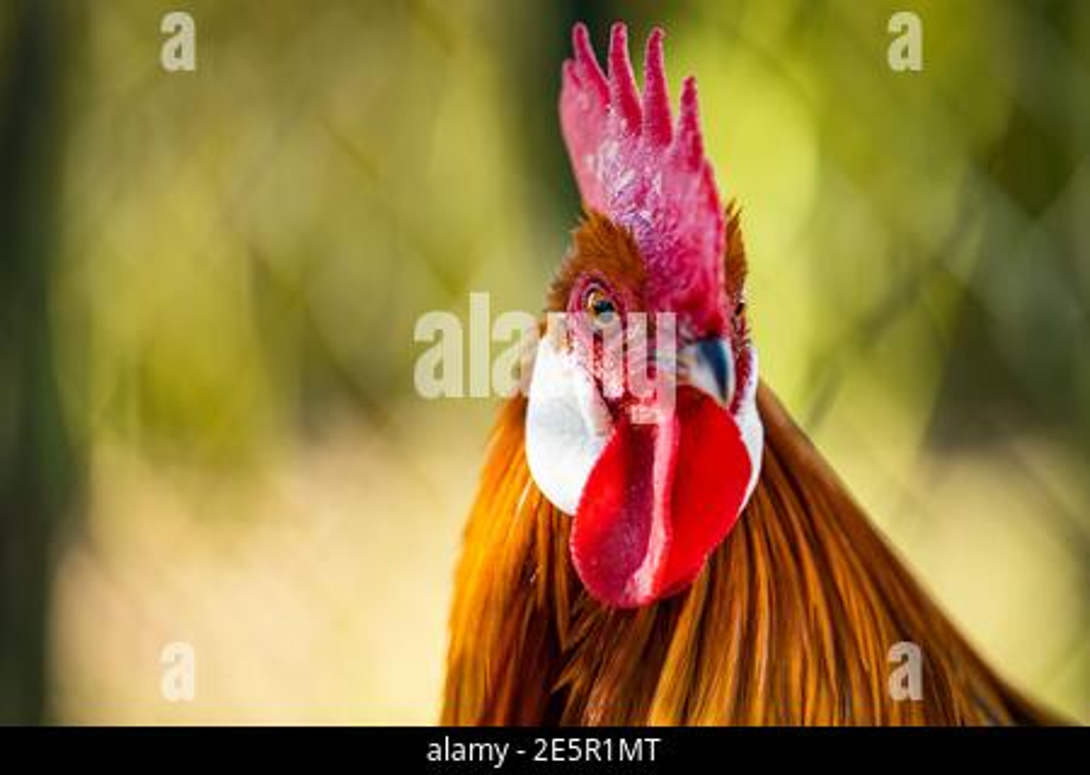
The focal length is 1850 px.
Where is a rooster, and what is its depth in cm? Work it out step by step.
Location: (679, 485)
Edges: (577, 25), (742, 722)
Span in the image = sqrt((742 - 577)^2 + (722 - 25)^2) = 716 px
True span: about 17.0 cm
Depth = focal length * true span / span in the image = 1850 * 17.0 / 716 = 43.9 cm
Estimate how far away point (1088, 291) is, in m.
0.485
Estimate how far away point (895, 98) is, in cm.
48.3
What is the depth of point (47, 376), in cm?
50.1
